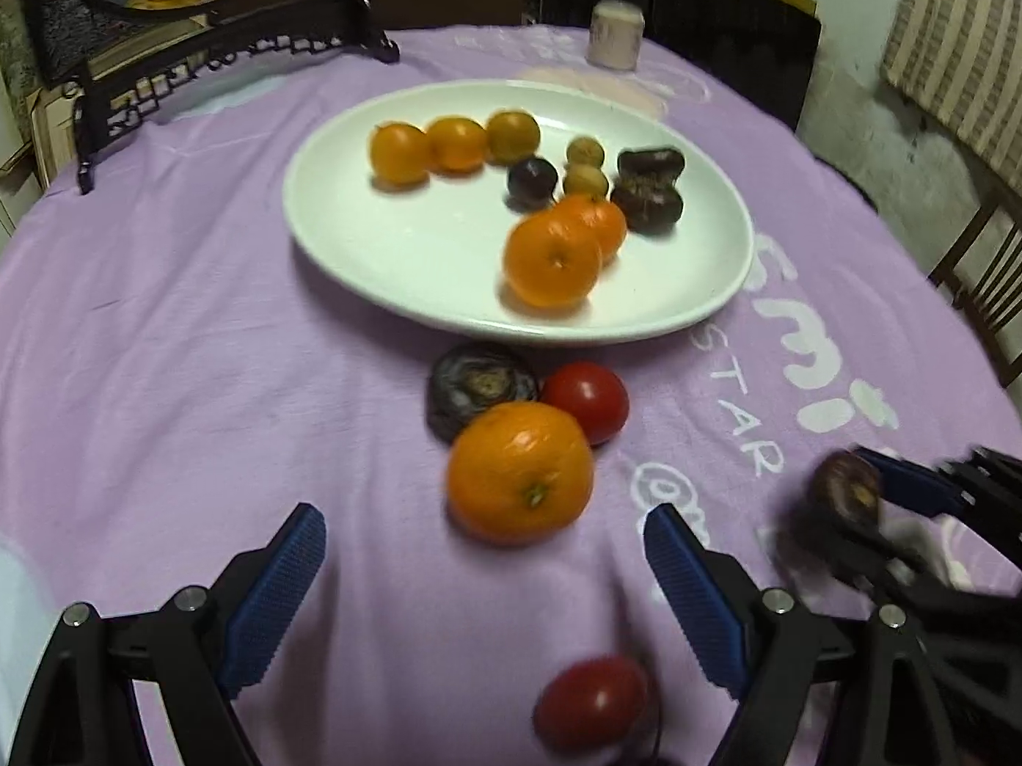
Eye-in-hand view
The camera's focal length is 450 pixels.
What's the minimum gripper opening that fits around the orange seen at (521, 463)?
0.043 m

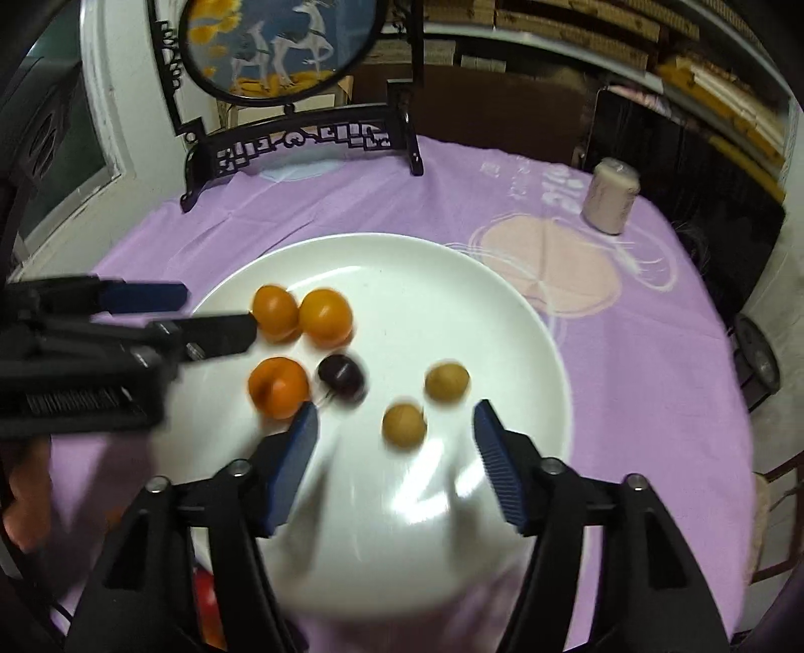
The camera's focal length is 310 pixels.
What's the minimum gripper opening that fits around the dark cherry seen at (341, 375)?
0.021 m

